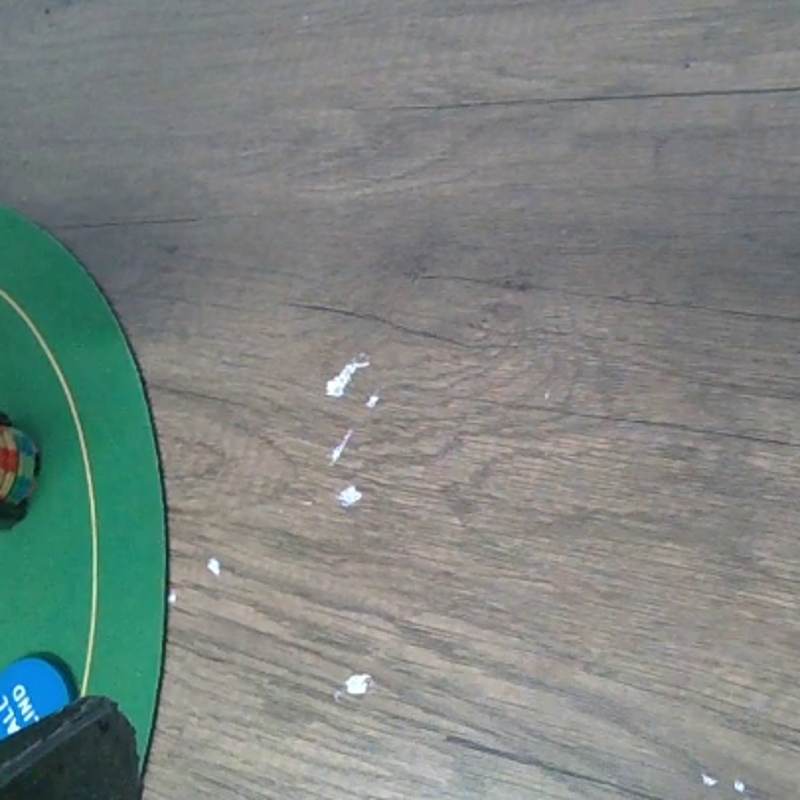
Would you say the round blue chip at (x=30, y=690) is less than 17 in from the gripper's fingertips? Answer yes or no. Yes
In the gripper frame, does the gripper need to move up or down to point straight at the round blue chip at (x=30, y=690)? Down
